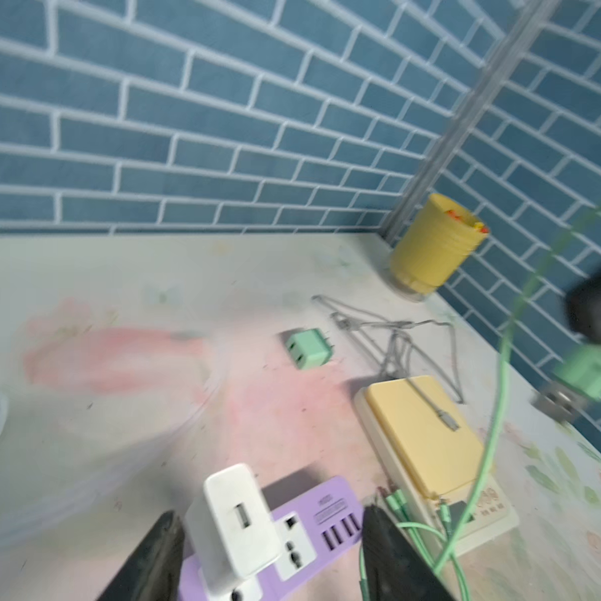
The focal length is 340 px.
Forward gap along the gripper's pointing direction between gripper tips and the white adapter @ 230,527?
55 mm.

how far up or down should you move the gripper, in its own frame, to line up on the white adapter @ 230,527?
About 89 mm down.

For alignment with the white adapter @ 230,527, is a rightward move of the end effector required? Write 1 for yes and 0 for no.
0

